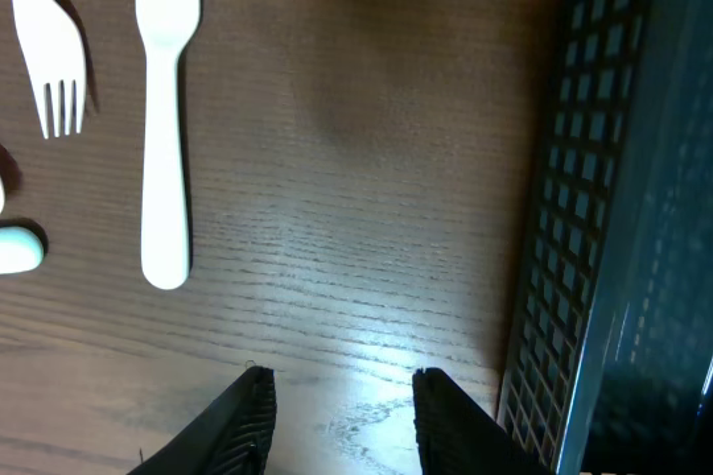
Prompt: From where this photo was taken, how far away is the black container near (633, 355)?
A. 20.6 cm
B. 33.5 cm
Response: A

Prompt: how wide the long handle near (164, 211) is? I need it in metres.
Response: 0.017 m

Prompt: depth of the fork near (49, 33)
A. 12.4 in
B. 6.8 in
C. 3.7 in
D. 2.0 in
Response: B

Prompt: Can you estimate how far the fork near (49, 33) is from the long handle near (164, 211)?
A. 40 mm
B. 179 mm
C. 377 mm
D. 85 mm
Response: D

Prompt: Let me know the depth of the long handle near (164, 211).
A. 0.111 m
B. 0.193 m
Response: B

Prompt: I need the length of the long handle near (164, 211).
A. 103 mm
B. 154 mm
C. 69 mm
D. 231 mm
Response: A

